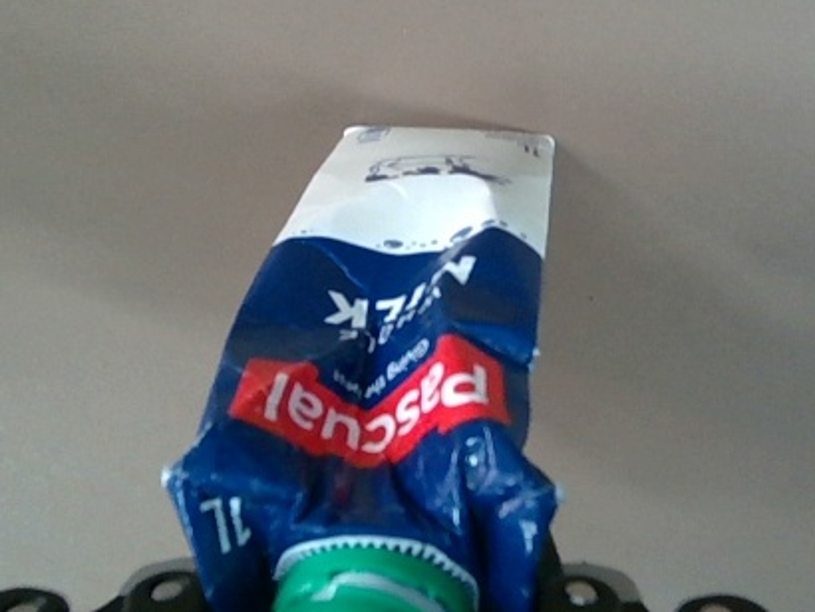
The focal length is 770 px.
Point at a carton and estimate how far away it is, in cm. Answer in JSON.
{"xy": [398, 366], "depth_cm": 13.6}
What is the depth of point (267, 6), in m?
0.262
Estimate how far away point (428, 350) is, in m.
0.130
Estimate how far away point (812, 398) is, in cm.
30.4
